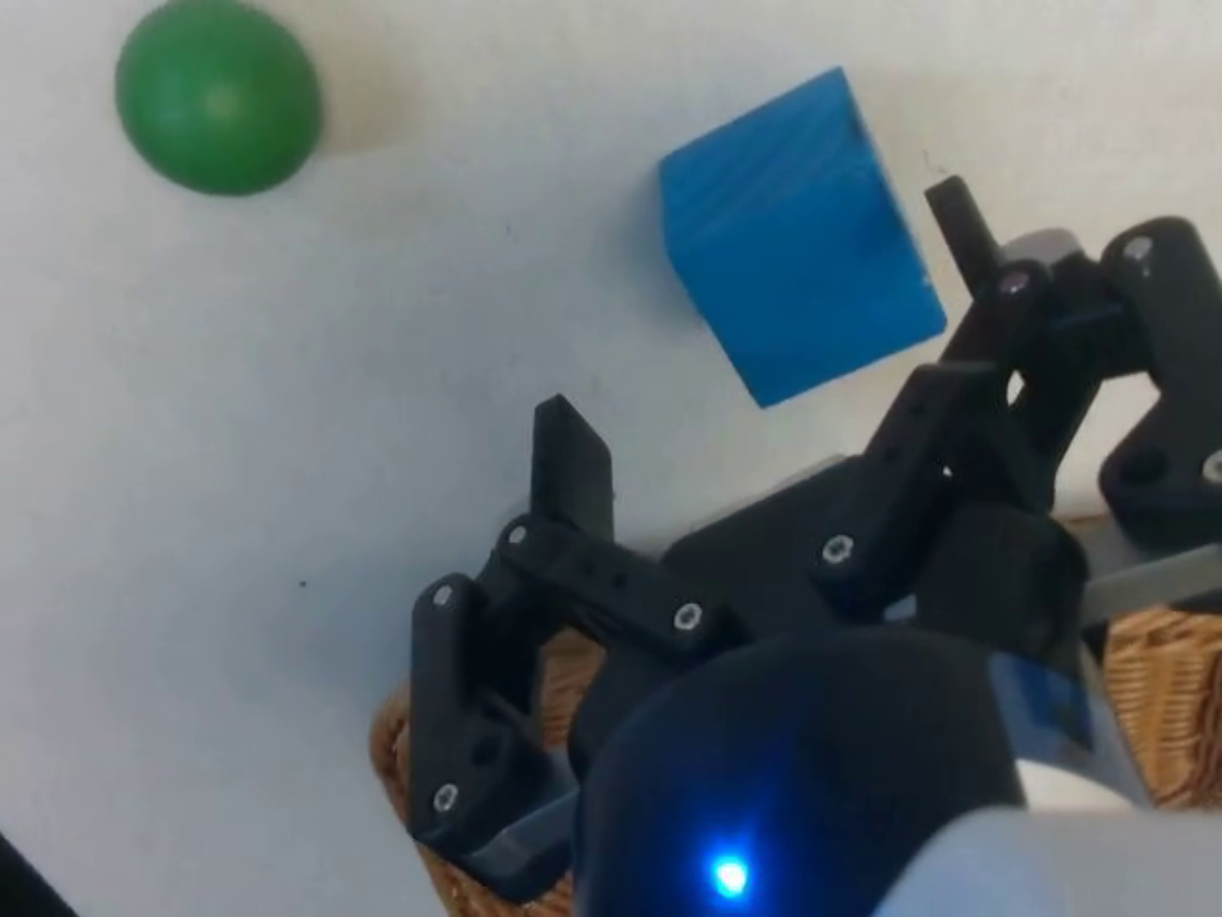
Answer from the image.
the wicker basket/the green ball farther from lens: wicker basket
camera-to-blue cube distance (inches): 10
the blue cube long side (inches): 3
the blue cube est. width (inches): 2
